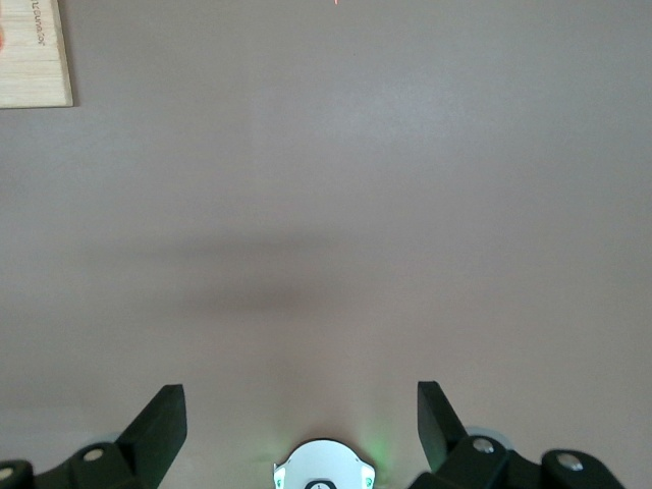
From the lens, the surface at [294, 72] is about 594 mm away.
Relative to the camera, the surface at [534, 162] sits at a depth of 614 mm.
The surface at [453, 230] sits 641 mm from the camera.
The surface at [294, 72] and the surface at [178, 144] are 213 mm apart.
